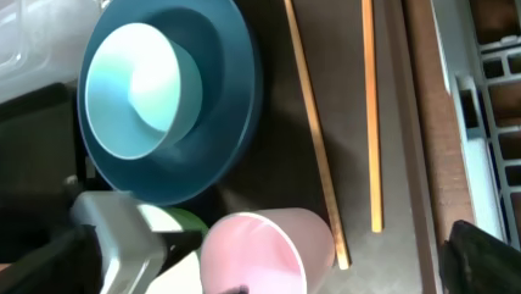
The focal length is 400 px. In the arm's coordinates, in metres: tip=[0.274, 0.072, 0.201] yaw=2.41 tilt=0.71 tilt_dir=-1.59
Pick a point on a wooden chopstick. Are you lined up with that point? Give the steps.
Wooden chopstick: at (343, 260)
Going straight down, the gripper lands at: (411, 185)
Offset right in the image ≈ -0.049 m
Offset up in the image ≈ -0.058 m
Image right, in the arm's axes = (cos(yaw), sin(yaw)) = (cos(2.41), sin(2.41)) = (-0.744, 0.668)
Image up, in the arm's axes = (-sin(yaw), cos(yaw)) = (-0.668, -0.744)
Move = offset right · image right + offset up · image up = -0.049 · (-0.744, 0.668) + (-0.058) · (-0.668, -0.744) = (0.075, 0.010) m
Goal = tip + move = (0.274, 0.072) + (0.075, 0.010) = (0.349, 0.082) m
Distance to move = √(0.075² + 0.010²) = 0.076 m
Lined up (within 0.02 m)? 0.076 ≥ 0.02, so no
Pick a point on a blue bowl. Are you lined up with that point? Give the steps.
Blue bowl: at (175, 0)
Going straight down, the gripper lands at: (411, 185)
Offset right in the image ≈ -0.195 m
Offset up in the image ≈ 0.158 m
Image right, in the arm's axes = (cos(yaw), sin(yaw)) = (cos(2.41), sin(2.41)) = (-0.744, 0.668)
Image up, in the arm's axes = (-sin(yaw), cos(yaw)) = (-0.668, -0.744)
Move = offset right · image right + offset up · image up = -0.195 · (-0.744, 0.668) + 0.158 · (-0.668, -0.744) = (0.040, -0.248) m
Goal = tip + move = (0.274, 0.072) + (0.040, -0.248) = (0.314, -0.176) m
Distance to move = √(0.040² + (-0.248)²) = 0.251 m
Lined up (within 0.02 m)? 0.251 ≥ 0.02, so no
